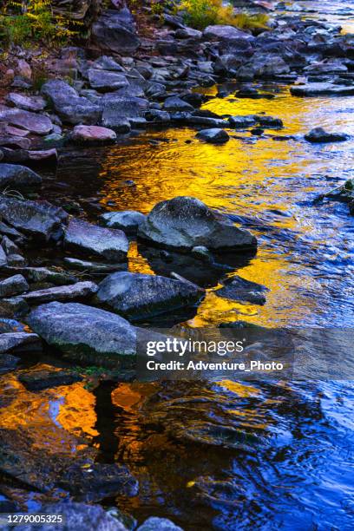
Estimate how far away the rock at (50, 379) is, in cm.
420.7
